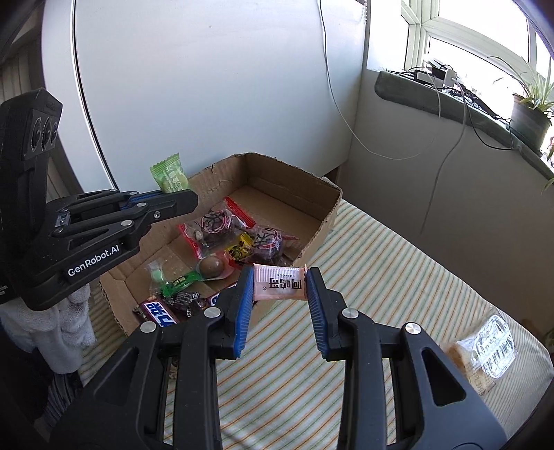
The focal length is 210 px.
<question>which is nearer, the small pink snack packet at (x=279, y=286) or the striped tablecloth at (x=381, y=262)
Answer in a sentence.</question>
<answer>In the depth comparison of the small pink snack packet at (x=279, y=286) and the striped tablecloth at (x=381, y=262), the closer one is the small pink snack packet.</answer>
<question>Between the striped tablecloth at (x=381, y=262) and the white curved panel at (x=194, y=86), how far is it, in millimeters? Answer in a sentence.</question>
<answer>A string stretched from the white curved panel at (x=194, y=86) to the striped tablecloth at (x=381, y=262) would measure 326 mm.</answer>
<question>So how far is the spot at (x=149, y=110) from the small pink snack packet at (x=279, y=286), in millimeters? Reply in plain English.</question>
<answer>Straight-line distance, the spot at (x=149, y=110) to the small pink snack packet at (x=279, y=286): 241 mm.</answer>
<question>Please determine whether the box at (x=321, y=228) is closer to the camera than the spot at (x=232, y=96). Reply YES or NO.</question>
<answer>YES</answer>
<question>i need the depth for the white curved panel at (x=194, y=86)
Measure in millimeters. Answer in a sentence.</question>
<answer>Along the camera's viewing axis, the white curved panel at (x=194, y=86) is 221 mm out.</answer>
